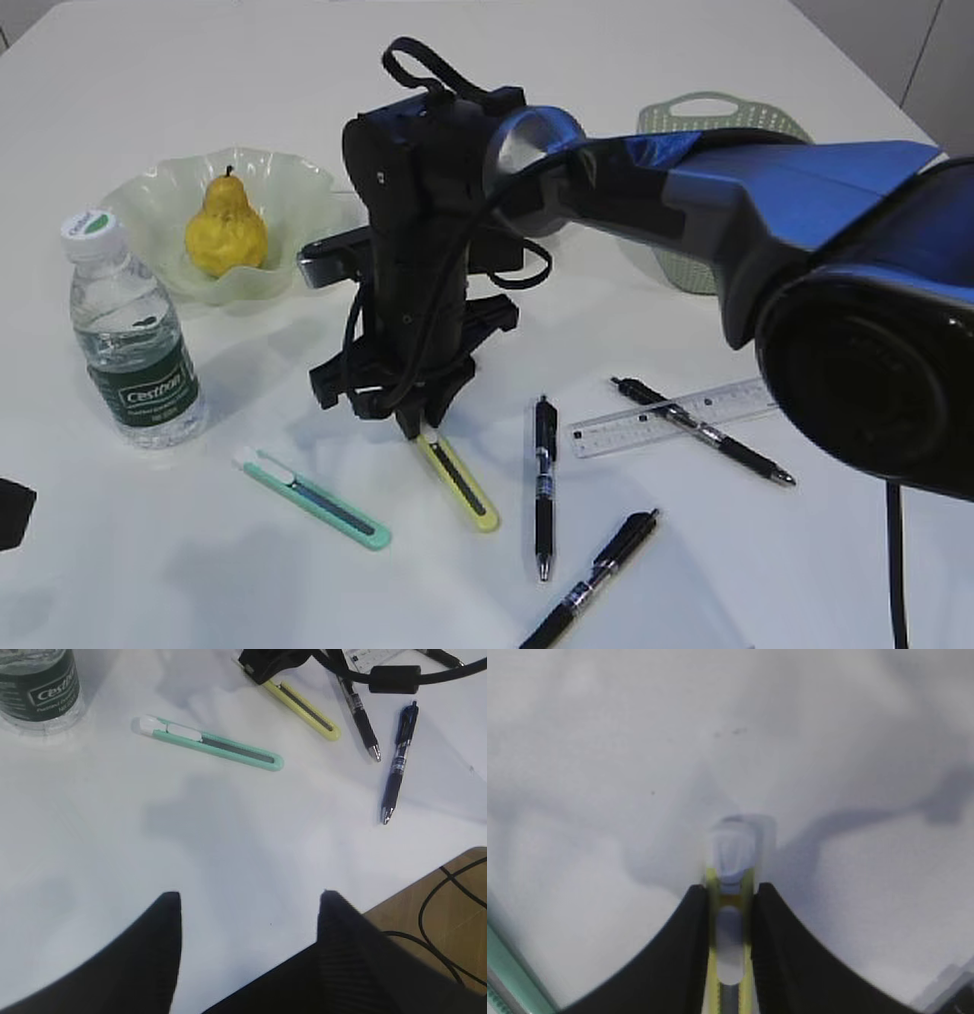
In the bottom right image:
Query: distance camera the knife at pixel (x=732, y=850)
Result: ~0.113 m
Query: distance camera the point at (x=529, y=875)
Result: ~0.126 m
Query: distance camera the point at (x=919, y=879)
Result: ~0.122 m
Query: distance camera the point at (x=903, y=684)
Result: ~0.105 m
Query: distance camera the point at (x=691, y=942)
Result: ~0.083 m
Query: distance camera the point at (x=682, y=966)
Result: ~0.074 m
